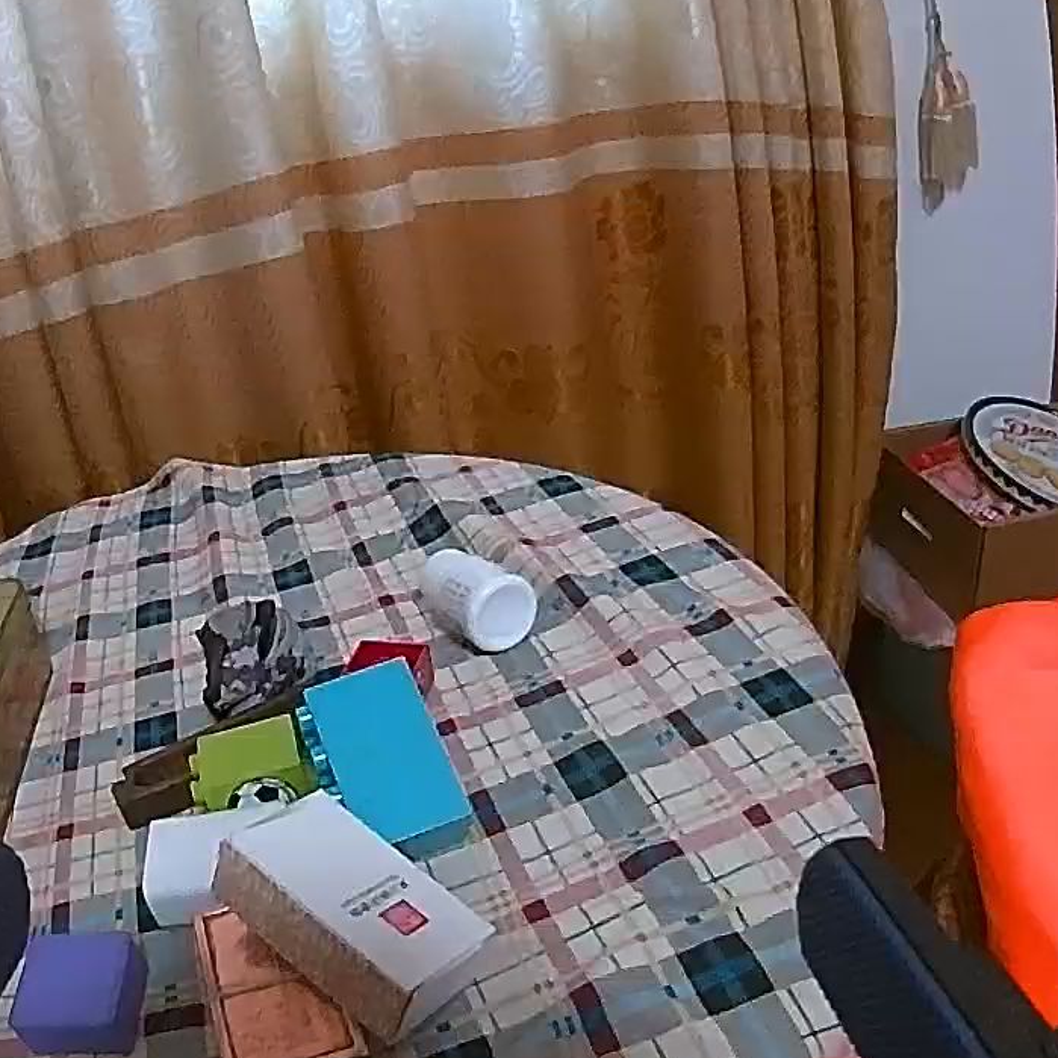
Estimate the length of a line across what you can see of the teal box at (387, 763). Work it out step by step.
Physical size ≈ 4.0 cm
Edge pixels: (329, 789), (440, 741)
Apparent size = √((440 − 329)² + (789 − 741)²) = 121 px
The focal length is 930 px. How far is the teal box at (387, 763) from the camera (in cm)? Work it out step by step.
Depth = focal length × physical size ÷ apparent size = 930 × 4.0 ÷ 121 = 30.7 cm
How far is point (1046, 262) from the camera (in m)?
1.07
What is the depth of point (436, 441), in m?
0.84
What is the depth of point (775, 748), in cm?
31.4
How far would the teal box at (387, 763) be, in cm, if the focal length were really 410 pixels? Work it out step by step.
Depth = focal length × physical size ÷ apparent size = 410 × 4.0 ÷ 121 = 13.6 cm
